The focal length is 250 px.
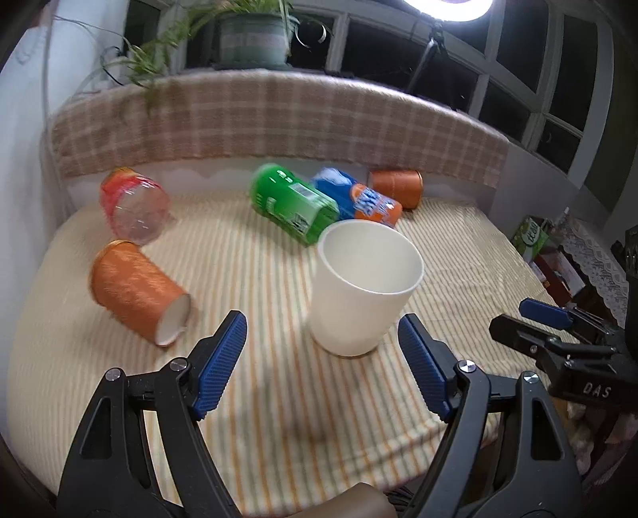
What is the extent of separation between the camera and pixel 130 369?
0.15m

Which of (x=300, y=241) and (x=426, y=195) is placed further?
(x=426, y=195)

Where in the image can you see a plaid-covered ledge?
[279,119]

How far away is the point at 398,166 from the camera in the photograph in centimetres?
41.0

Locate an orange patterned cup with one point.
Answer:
(137, 292)

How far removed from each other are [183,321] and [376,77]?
121.7cm

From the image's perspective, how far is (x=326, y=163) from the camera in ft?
1.25

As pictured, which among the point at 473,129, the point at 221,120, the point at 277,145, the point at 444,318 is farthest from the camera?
the point at 473,129

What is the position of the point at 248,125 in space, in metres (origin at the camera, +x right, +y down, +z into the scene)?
(-0.104, -0.184, 0.313)

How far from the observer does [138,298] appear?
14.8cm

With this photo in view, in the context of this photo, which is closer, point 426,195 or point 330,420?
point 330,420

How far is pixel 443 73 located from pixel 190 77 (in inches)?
52.38

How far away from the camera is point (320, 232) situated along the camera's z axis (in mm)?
309

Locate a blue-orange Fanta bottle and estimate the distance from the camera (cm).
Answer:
(359,201), 30.3 cm

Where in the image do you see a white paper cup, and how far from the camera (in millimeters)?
[360,291], 139 millimeters

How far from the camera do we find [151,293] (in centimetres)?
15.4

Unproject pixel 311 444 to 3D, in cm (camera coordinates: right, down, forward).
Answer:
(-0.6, 14.1, 13.9)

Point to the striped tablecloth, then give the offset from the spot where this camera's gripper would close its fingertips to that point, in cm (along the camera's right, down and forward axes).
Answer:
(279, 398), offset (-3.1, 7.9, 3.4)

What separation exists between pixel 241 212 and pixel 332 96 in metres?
0.22

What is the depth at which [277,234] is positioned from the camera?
315mm

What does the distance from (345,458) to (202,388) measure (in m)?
0.14

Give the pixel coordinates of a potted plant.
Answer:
[251,37]

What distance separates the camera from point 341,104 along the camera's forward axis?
0.32 m
